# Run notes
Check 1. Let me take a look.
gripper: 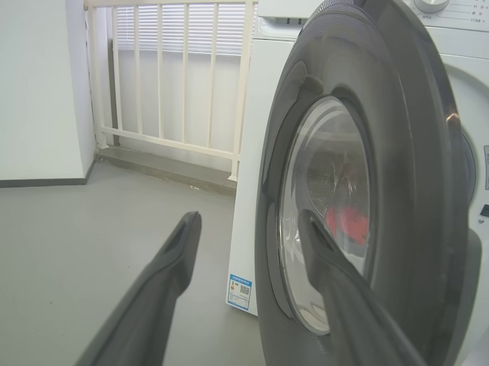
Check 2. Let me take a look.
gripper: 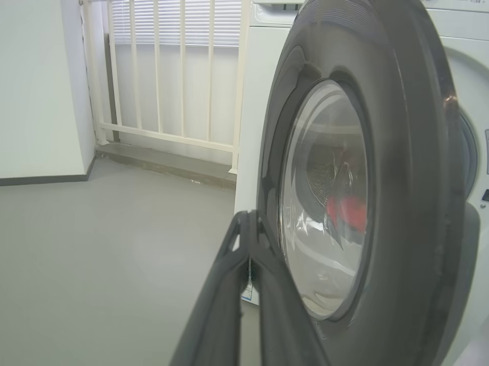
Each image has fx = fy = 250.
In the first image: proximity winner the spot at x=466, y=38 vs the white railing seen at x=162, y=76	spot at x=466, y=38
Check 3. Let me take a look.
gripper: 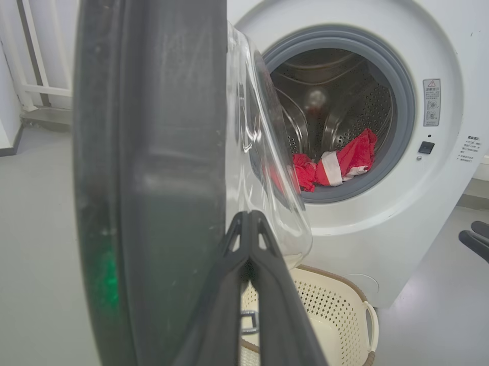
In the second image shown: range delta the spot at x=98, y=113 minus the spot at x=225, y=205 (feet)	2
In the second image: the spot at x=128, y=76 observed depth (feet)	6
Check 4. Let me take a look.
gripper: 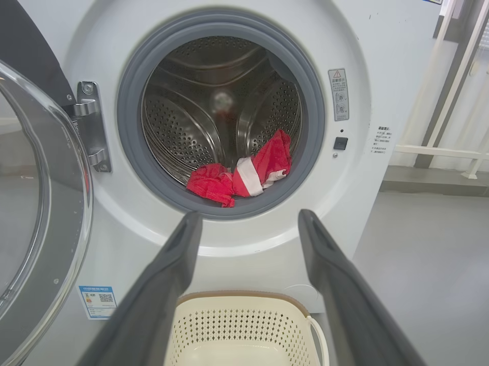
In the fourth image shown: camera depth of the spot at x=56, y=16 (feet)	1
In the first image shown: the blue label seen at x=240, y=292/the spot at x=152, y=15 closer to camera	blue label seen at x=240, y=292
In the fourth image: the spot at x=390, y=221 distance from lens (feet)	4
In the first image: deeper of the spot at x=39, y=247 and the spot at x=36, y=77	spot at x=36, y=77
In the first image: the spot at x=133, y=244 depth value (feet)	3
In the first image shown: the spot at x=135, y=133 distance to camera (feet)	6
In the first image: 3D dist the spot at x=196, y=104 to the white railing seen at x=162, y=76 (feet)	1
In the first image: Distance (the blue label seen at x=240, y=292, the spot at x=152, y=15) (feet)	6
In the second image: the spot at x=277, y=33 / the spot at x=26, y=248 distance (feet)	4
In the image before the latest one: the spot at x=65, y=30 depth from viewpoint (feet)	5
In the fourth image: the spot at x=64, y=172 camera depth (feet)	1
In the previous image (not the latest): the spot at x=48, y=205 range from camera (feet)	3
